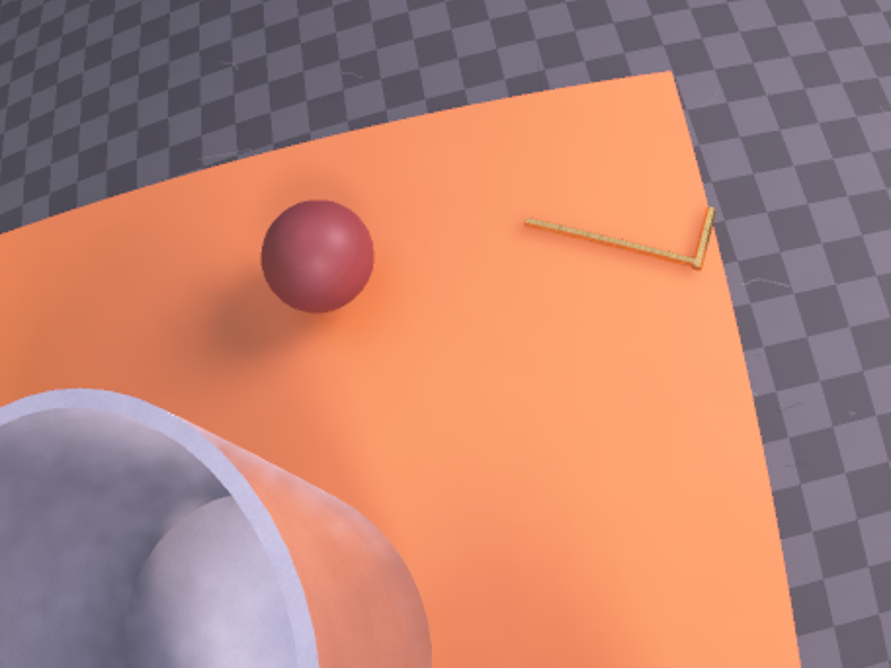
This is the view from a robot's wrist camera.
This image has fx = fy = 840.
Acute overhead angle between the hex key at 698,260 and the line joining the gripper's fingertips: 18°
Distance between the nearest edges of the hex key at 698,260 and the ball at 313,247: 0.059 meters
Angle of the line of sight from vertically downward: 21°
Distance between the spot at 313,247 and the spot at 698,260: 0.140 meters
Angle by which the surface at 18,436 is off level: 88°
